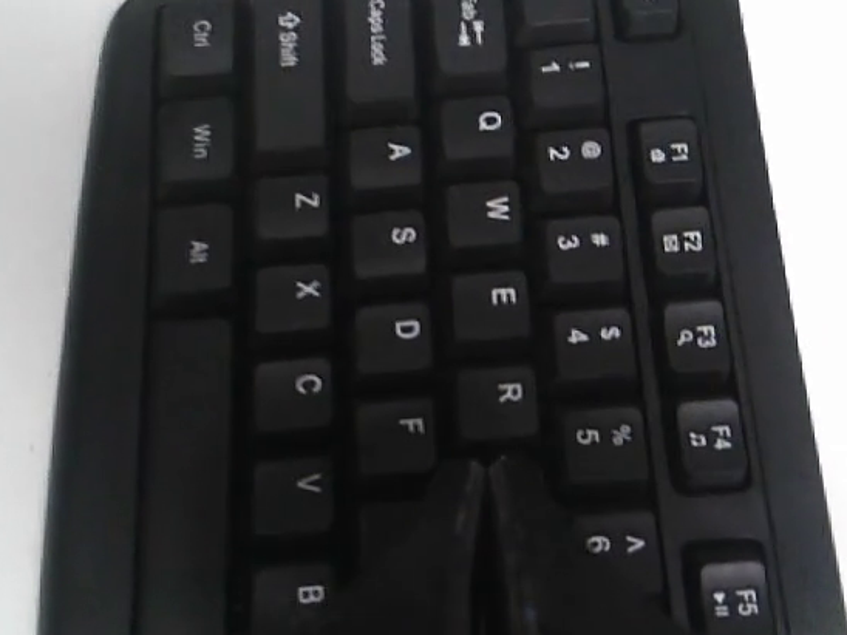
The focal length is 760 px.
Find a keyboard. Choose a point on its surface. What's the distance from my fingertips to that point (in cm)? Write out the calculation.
Where the fingertips would meet: at (484, 555), depth ≈ 12.0 cm
Keyboard: at (198, 464), depth ≈ 13.9 cm
Ahead = object depth - fingertip depth = 13.9 - 12.0 = 1.9 cm
Right of the fingertips ≈ -5.2 cm
Down from the fingertips ≈ -1.1 cm
Total distance = √(ahead² + right² + down²) = √(1.9² + (-5.2)² + (-1.1)²) = 5.6 cm
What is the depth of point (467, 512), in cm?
9.6
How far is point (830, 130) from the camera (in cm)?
16.4
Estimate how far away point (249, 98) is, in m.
0.16
